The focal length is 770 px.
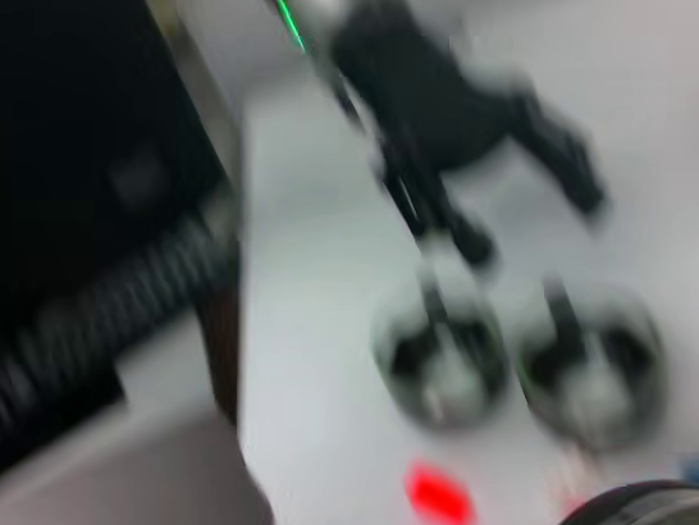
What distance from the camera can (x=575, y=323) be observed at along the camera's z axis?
0.437m

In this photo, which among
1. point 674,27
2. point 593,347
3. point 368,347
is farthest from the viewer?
point 674,27

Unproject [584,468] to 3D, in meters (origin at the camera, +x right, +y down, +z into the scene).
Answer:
(0.124, 0.109, 0.414)

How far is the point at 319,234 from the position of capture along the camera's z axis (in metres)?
0.581

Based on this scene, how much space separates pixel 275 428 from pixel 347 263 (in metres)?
0.131

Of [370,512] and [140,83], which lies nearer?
[370,512]

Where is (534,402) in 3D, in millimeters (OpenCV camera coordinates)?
(101, 77, 426)

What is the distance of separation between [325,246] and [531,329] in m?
0.181

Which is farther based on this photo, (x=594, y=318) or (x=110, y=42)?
(x=110, y=42)

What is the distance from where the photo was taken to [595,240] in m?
0.503

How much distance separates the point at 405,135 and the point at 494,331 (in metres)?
0.148

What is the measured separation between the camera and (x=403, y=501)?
0.433m

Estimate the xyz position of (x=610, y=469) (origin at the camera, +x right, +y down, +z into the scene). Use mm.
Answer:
(136, 108, 410)

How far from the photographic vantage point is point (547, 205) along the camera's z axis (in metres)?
0.532

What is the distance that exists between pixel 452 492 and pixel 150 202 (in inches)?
17.52

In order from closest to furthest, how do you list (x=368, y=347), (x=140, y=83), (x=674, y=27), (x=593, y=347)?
(x=593, y=347) < (x=368, y=347) < (x=674, y=27) < (x=140, y=83)

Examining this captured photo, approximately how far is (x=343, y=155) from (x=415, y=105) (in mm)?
247

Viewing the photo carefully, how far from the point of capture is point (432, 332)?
1.519 ft

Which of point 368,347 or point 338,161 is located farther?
point 338,161

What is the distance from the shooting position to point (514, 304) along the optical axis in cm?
49.0

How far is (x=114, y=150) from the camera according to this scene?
0.713 m

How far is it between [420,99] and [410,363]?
0.160 metres

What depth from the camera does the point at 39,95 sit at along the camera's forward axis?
659mm
